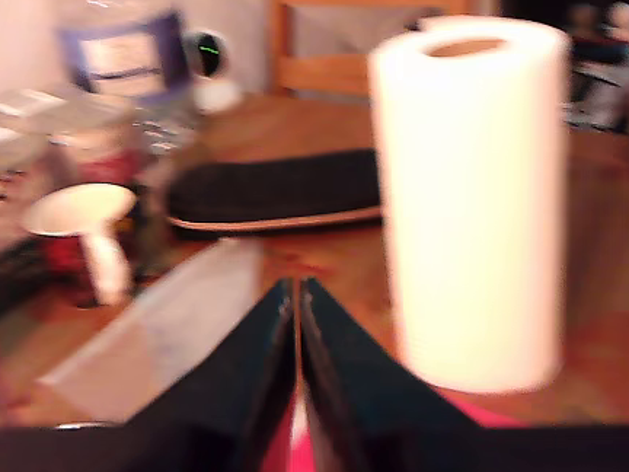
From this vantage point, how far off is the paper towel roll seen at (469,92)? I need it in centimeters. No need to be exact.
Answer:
Roughly 33 cm from the viewpoint.
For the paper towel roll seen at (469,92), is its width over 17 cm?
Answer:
Nope
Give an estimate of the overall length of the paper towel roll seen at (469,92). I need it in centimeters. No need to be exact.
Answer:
Maybe 23 cm.
